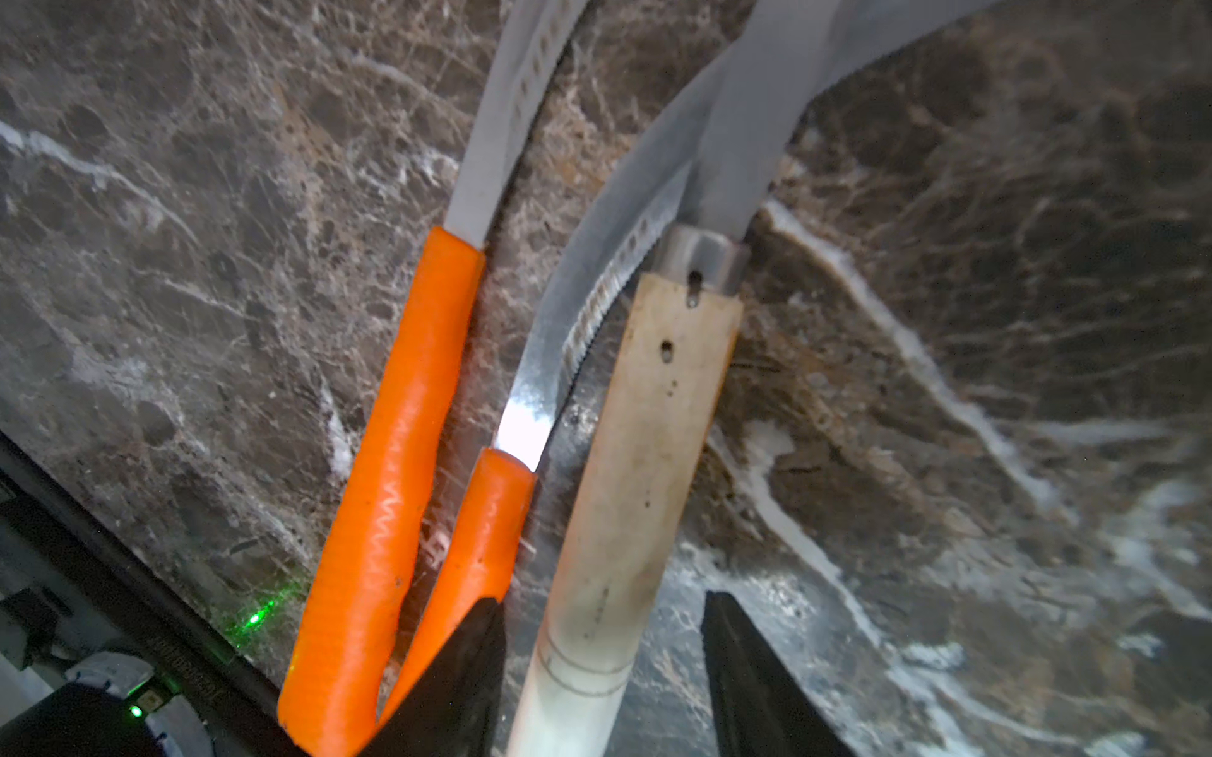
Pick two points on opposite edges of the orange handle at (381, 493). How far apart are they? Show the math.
Actual size ~ 2.1 cm
Edge pixels: (347, 485), (427, 504)
Apparent size = sqrt((427 - 347)**2 + (504 - 485)**2) = 82 px
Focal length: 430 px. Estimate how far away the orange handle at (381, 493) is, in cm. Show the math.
Depth = focal length * actual size / apparent size = 430 * 2.1 / 82 = 11.0 cm
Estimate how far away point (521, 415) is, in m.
0.10
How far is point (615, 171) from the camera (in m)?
0.09
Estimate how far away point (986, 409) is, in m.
0.08
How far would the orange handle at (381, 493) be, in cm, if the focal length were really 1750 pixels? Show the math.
Depth = focal length * actual size / apparent size = 1750 * 2.1 / 82 = 44.8 cm
